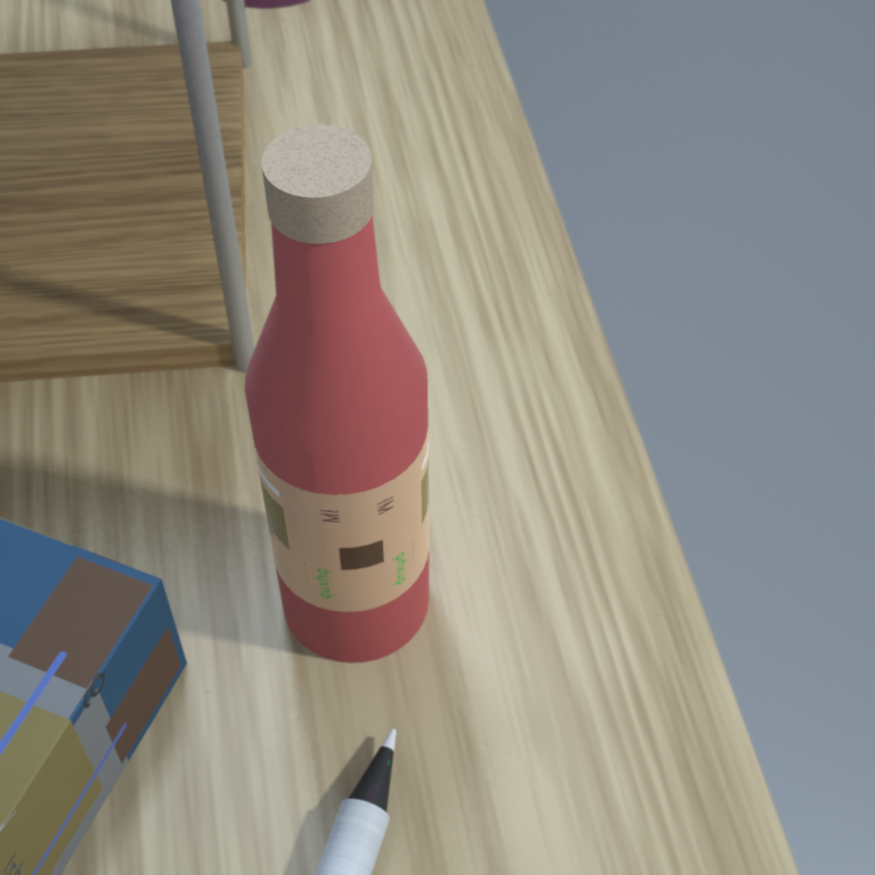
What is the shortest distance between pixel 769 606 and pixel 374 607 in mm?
1112

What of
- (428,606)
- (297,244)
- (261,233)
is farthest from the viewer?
(261,233)

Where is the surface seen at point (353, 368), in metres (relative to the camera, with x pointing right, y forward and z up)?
(-0.025, 0.408, 0.021)

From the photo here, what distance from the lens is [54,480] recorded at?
586 millimetres

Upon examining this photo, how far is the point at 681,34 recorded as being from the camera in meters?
2.182

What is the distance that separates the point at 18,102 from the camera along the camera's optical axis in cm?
71.8

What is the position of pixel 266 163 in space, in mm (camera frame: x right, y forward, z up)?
(-47, 366, 75)

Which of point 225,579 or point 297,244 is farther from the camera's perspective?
point 225,579

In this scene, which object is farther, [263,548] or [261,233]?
[261,233]

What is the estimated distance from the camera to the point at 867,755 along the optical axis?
142.0cm

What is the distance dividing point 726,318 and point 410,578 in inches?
54.07

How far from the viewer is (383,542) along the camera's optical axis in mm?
470

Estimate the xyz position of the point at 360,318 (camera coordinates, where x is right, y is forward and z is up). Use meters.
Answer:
(-0.023, 0.400, 0.035)

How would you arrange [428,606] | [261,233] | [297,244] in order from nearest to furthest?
[297,244], [428,606], [261,233]

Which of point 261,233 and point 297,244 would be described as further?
point 261,233

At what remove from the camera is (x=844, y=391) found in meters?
1.724

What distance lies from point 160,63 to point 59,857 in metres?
0.443

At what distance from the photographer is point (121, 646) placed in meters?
0.466

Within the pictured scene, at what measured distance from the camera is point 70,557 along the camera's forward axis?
48.5 centimetres

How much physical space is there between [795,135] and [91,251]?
5.229 feet

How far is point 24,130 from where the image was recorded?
0.704m

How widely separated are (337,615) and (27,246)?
10.67 inches

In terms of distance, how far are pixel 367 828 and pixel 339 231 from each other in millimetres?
220
